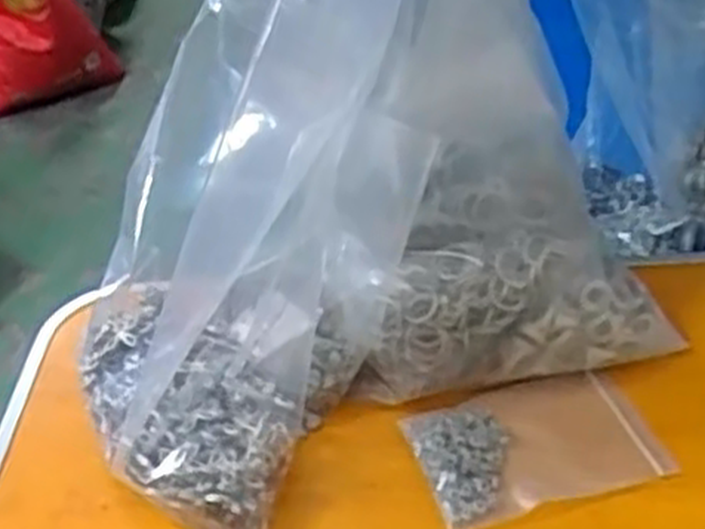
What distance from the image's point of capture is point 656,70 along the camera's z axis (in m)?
0.770

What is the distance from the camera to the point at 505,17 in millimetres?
601

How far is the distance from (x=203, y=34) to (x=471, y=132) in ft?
0.521

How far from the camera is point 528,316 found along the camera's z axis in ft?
1.728

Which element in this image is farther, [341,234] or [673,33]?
[673,33]

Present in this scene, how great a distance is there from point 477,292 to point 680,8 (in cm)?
35.0

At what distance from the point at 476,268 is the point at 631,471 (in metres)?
0.126

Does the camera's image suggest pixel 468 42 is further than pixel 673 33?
No

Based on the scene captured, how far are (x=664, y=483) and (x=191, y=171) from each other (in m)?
0.280

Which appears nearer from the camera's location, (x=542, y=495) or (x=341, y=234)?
(x=542, y=495)

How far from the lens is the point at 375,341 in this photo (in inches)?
21.54

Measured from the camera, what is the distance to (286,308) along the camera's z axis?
582 mm

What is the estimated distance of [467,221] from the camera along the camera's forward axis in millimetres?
534

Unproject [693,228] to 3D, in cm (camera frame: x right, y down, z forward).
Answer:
(26.4, -2.8, 77.6)

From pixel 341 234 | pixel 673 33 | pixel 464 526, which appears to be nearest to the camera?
pixel 464 526

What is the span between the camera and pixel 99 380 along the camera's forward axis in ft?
1.817

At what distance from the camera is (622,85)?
0.792m

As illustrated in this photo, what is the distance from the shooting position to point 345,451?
0.529 meters

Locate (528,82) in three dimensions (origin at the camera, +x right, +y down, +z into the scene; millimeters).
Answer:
(104, -108, 593)

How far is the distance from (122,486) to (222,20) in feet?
0.829

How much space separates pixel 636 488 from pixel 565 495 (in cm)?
3.4

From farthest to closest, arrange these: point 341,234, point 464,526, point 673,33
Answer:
point 673,33 → point 341,234 → point 464,526

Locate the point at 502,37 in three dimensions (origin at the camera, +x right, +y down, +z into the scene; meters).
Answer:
(0.090, -0.136, 0.599)
